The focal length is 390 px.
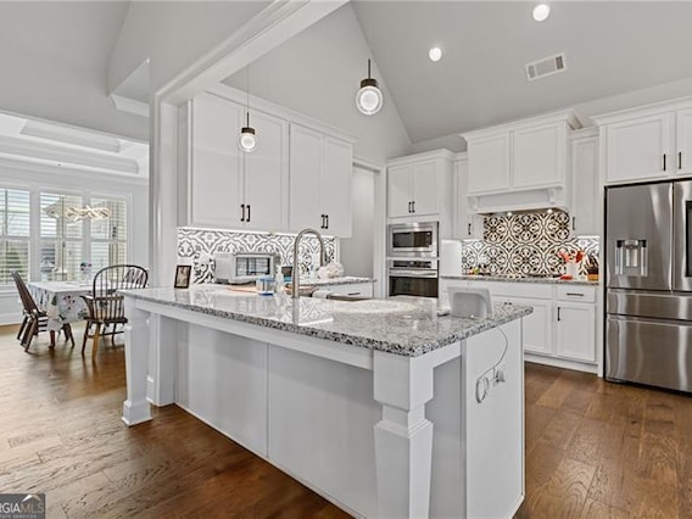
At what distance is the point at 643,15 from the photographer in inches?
139

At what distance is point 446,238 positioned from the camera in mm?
5031

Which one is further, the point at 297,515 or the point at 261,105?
the point at 261,105

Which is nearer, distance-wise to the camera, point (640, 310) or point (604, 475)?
point (604, 475)

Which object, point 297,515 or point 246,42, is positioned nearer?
point 297,515

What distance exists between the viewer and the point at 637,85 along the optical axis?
3996 mm

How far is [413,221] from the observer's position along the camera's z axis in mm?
5240

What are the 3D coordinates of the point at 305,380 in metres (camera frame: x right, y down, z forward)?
(-0.20, 0.59, 1.90)

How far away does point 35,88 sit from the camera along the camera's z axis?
396 centimetres

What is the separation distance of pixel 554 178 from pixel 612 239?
2.83ft

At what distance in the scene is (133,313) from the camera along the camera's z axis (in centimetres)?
269

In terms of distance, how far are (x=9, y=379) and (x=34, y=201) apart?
4.39 metres

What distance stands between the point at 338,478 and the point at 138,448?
1.34 m

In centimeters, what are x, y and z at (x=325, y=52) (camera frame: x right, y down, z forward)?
(-24, -253, 481)

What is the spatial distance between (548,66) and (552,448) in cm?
397

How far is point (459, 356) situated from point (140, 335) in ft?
7.51

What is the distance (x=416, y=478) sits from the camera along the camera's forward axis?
1.11 m

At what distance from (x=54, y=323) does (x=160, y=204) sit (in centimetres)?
284

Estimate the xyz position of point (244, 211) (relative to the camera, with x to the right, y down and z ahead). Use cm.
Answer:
(-92, -44, 361)

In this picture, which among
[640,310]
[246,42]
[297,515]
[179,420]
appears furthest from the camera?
[640,310]

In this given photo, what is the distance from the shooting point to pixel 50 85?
4.07 meters

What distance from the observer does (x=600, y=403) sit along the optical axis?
120 inches

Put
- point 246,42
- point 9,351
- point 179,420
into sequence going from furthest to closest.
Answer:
point 9,351 → point 179,420 → point 246,42
